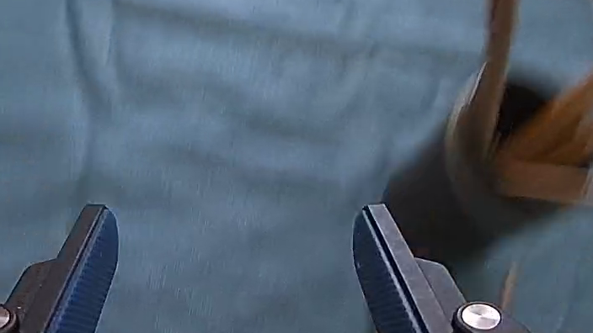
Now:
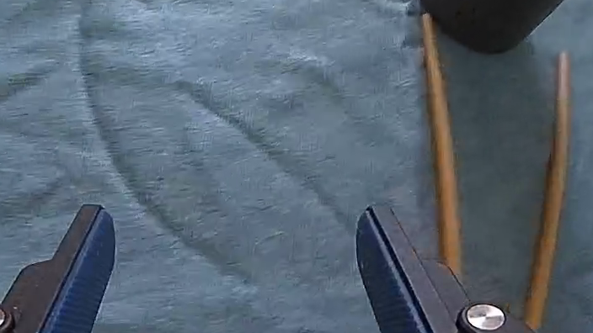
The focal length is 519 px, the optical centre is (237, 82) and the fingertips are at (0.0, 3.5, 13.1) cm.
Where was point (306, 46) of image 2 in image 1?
[274, 263]
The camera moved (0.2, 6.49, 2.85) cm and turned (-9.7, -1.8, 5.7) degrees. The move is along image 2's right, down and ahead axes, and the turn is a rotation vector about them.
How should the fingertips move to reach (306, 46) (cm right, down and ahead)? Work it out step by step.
Same point in image 1: (274, 263)
Lens distortion: too large to triangulate
Depth by eye ≈ 23.9 cm
Right of the camera = (x - centre x) · depth / focal length = (306 - 237) · 23.9 / 519 = 3.2 cm
Down from the camera = (y - centre y) · depth / focal length = (46 - 82) · 23.9 / 519 = -1.7 cm
From the fingertips = (right, down, depth) - fingertips = (3.2, -1.7, 23.9) - (0.0, 3.5, 13.1) = (3.2, -5.2, 10.8) cm
Between the fingers? no
